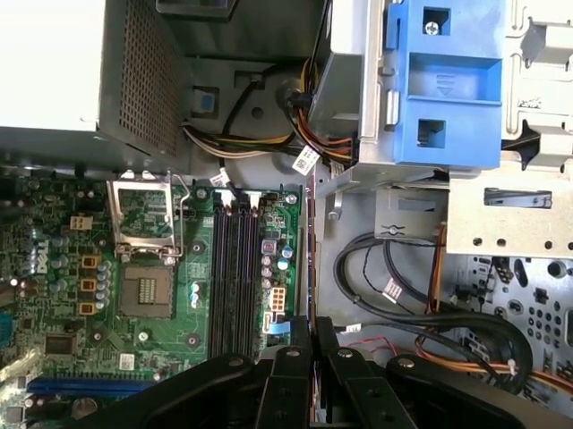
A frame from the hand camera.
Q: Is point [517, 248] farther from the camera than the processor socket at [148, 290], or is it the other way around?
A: I think the processor socket at [148, 290].
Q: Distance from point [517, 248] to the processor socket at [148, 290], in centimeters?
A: Somewhere around 25.2 centimeters.
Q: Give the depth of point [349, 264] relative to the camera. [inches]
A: Somewhere near 12.0 inches.
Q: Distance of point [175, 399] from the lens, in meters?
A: I'd estimate 0.086 meters.
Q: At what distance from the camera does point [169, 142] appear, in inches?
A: Somewhere near 9.4 inches.
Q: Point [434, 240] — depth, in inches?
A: Around 9.7 inches.
